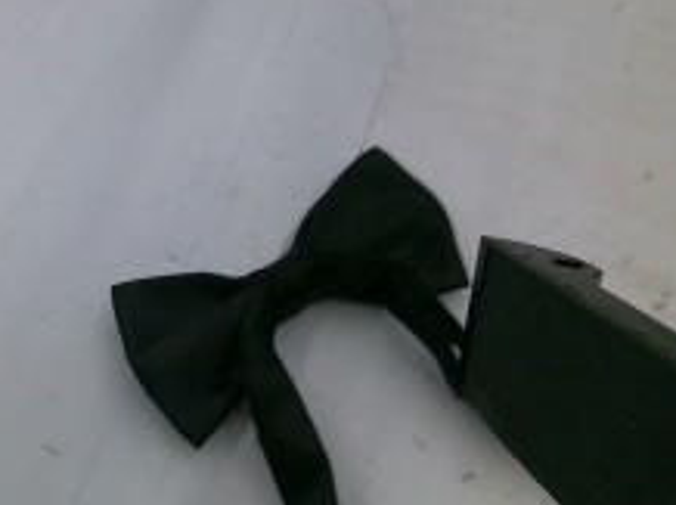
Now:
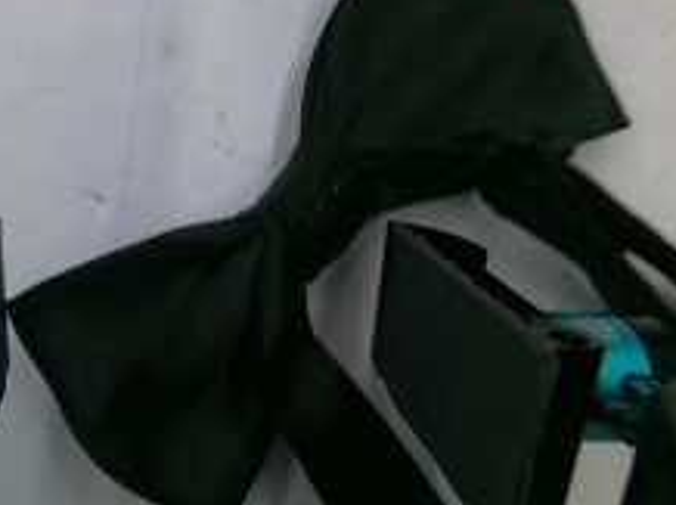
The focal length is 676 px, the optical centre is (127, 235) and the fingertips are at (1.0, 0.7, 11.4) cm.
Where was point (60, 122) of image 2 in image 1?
[164, 216]
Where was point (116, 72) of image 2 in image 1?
[202, 199]
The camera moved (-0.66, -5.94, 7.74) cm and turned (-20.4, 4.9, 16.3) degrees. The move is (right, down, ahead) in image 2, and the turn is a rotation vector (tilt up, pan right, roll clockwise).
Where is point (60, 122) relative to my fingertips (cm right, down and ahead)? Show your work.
Match in image 1: (164, 216)
Lens distortion: small
Without the rotation = (164, 216) rotated by (20.4, -4.9, -16.3) degrees = (63, -37)
Shift in y = -37 - 122 = -159 px
Pixels from centre = -37 - 235 = -272 px
Depth = (focal length · move down - pixels from centre · move ahead) / shift = (676 · (-5.94) - (-272) · 7.74) / (-159) = (-4015.44 - (-2105.28)) / (-159) = -1910.16 / (-159) = 12.0 cm
Right of the camera = (x - centre x) · depth / focal length = (60 - 127) · 12.0 / 676 = -1.2 cm
Down from the camera = (y - centre y) · depth / focal length = (122 - 235) · 12.0 / 676 = -2.0 cm
Offset = (right, down, depth) - fingertips = (-1.2, -2.0, 12.0) - (1.0, 0.7, 11.4) = (-2.2, -2.7, 0.6) cm
If I closed now, would that point be between the fingertips? no
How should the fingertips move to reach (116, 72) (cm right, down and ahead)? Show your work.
Match in image 1: (202, 199)
Lens distortion: small
Without the rotation = (202, 199) rotated by (20.4, -4.9, -16.3) degrees = (98, -68)
Shift in y = -68 - 72 = -140 px
Pixels from centre = -68 - 235 = -303 px
Depth = (focal length · move down - pixels from centre · move ahead) / shift = (676 · (-5.94) - (-303) · 7.74) / (-140) = (-4015.44 - (-2345.22)) / (-140) = -1670.22 / (-140) = 11.9 cm
Right of the camera = (x - centre x) · depth / focal length = (116 - 127) · 11.9 / 676 = -0.2 cm
Down from the camera = (y - centre y) · depth / focal length = (72 - 235) · 11.9 / 676 = -2.9 cm
Offset = (right, down, depth) - fingertips = (-0.2, -2.9, 11.9) - (1.0, 0.7, 11.4) = (-1.2, -3.6, 0.5) cm
If I closed now, would that point be between the fingertips? no
